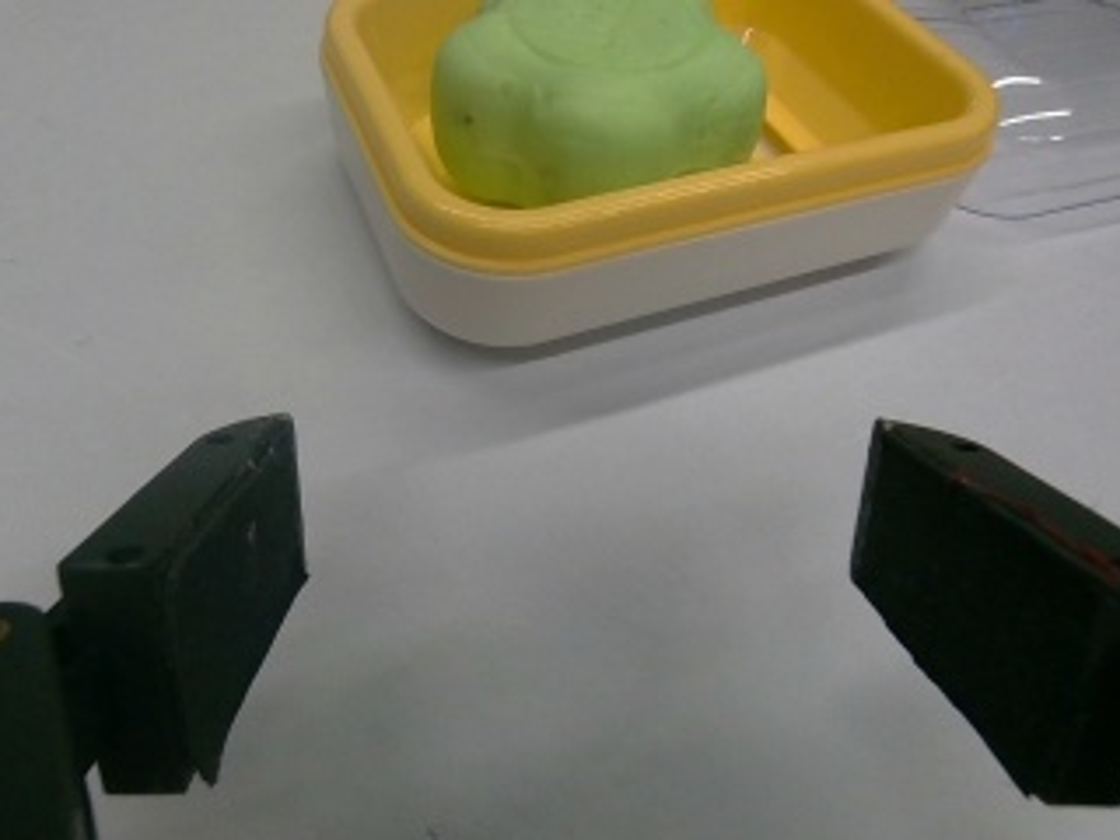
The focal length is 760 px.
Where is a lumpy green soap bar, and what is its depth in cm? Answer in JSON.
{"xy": [600, 96], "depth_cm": 13.1}
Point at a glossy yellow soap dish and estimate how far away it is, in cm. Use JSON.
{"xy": [516, 278], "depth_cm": 12.9}
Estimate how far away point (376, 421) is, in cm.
14.4
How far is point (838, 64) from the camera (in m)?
0.185
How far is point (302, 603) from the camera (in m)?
0.123
